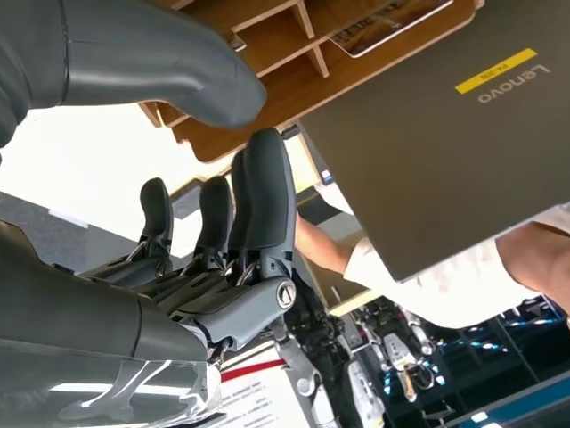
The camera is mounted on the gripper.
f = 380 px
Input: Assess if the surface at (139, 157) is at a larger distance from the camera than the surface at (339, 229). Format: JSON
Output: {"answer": false}
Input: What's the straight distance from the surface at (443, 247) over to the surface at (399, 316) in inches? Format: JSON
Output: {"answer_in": 169.4}
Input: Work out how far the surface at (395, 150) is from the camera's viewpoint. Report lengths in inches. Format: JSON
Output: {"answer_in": 14.4}
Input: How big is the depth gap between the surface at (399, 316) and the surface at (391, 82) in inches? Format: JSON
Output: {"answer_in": 153.1}
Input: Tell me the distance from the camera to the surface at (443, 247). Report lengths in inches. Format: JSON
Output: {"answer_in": 11.9}
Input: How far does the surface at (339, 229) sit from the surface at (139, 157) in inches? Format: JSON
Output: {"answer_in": 113.4}
